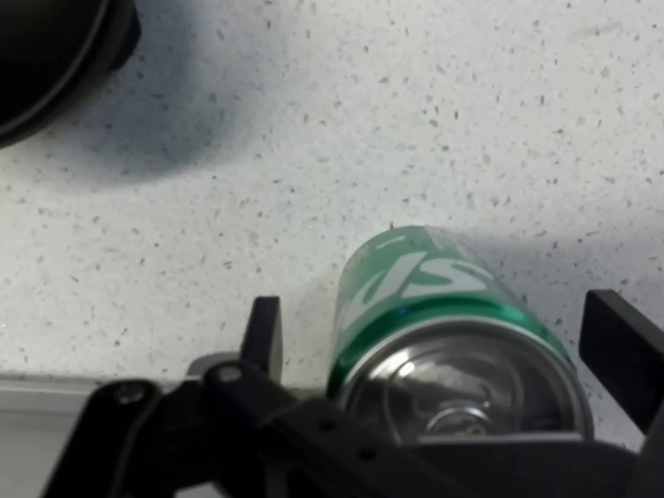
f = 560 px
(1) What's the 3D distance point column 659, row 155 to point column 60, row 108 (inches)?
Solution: Approximately 7.7in.
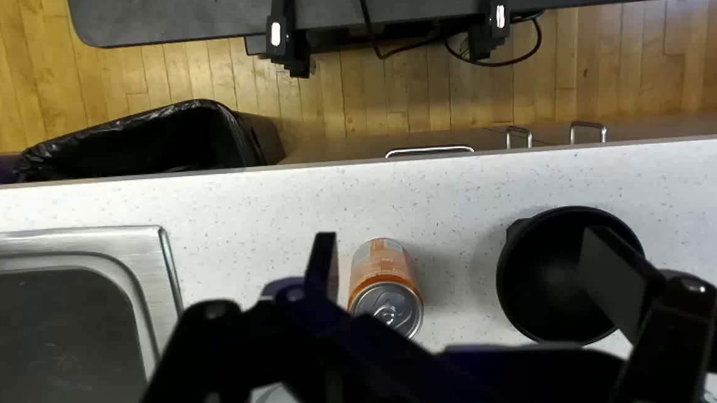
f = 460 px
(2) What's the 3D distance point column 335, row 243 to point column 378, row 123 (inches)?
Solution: Approximately 45.0in.
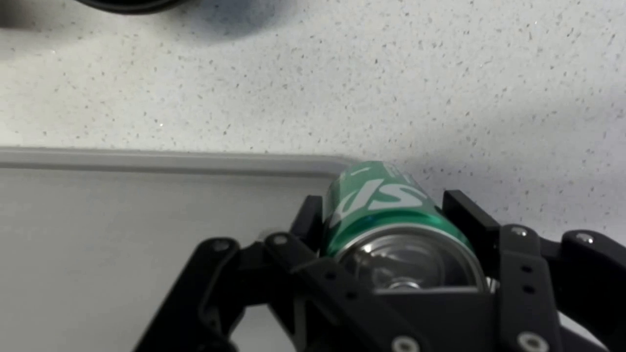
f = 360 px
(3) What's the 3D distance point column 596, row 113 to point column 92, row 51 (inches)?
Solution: Approximately 13.7in.
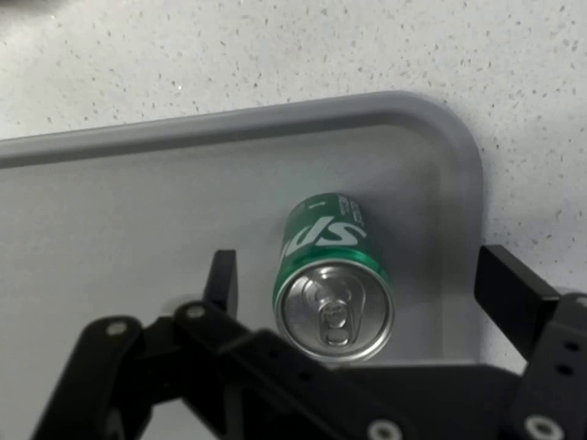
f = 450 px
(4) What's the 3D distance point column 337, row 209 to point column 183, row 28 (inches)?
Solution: Approximately 5.5in.
